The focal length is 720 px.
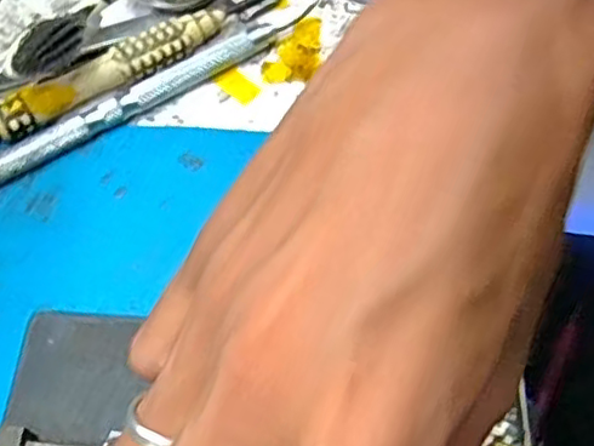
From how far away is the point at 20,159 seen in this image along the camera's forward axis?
231 millimetres

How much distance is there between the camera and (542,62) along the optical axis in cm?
13.3

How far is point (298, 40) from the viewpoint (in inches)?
10.45

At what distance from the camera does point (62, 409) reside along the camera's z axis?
19.9cm

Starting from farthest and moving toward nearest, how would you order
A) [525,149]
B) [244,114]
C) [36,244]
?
[244,114] > [36,244] > [525,149]

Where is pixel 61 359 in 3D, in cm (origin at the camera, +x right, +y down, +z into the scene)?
(-6.7, 3.8, 20.5)

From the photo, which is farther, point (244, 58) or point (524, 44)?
point (244, 58)

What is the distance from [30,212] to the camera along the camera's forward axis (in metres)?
0.23

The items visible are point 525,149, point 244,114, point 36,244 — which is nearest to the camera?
point 525,149

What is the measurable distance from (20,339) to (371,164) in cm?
12.9

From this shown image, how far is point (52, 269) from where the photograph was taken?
0.724 ft

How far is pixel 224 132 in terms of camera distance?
0.807ft

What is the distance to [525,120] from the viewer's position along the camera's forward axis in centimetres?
13.0

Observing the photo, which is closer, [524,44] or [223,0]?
[524,44]

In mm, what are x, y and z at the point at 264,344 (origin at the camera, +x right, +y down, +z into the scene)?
(-6, 22, 129)

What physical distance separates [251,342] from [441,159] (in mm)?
47

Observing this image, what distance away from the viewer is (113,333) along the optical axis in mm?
209

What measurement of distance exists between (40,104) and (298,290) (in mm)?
148

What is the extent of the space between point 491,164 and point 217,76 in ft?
0.49

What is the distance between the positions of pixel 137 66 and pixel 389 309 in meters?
0.16

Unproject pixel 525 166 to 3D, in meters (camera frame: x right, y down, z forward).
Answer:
(0.042, -0.010, 0.130)

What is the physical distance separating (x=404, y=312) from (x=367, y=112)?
0.04m

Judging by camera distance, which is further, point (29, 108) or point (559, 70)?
point (29, 108)
